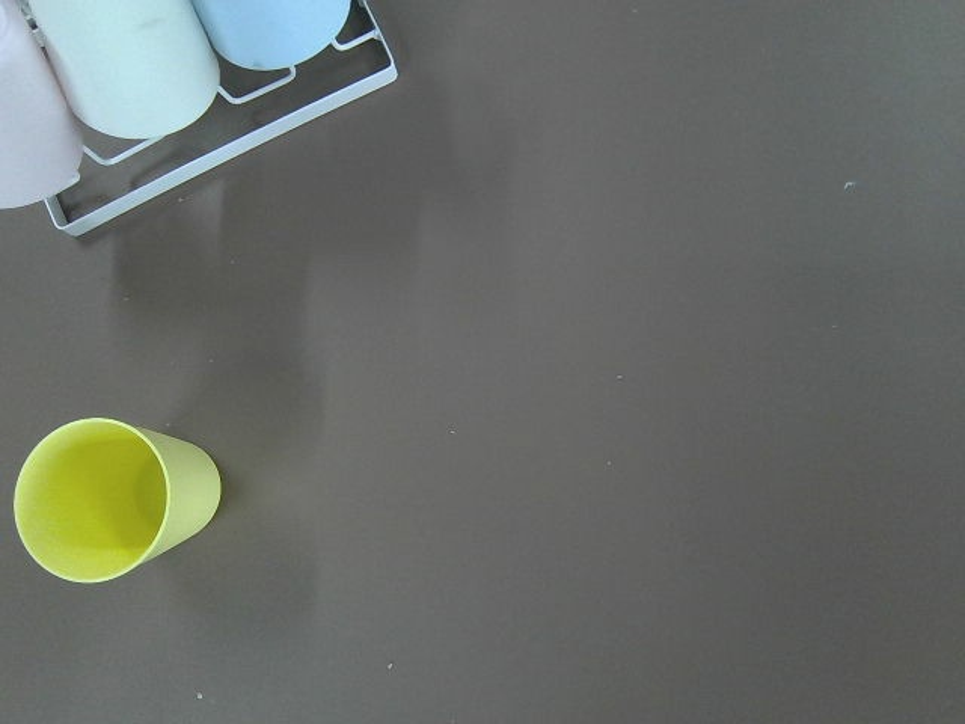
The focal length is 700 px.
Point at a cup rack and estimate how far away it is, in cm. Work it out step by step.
Position in the image: (122, 174)
Opposite edges: (46, 199), (382, 34)
Size in the image = sqrt((382 - 46)^2 + (199 - 34)^2) = 374 px
Actual size ≈ 23.3 cm
Depth = focal length * actual size / size in the image = 700 * 23.3 / 374 = 43.6 cm
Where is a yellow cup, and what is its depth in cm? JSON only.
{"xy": [112, 490], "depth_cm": 39.2}
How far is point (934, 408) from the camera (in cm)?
39.4
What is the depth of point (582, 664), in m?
0.39
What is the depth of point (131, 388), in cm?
42.2
